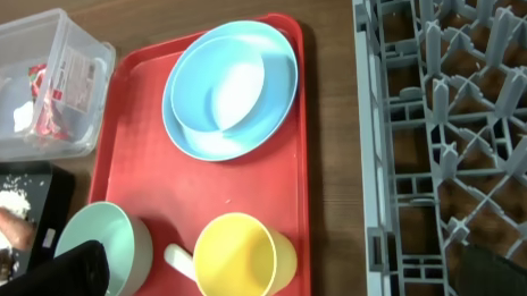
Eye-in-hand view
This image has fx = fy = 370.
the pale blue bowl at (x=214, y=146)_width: 185 mm
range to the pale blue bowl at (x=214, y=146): 440 mm
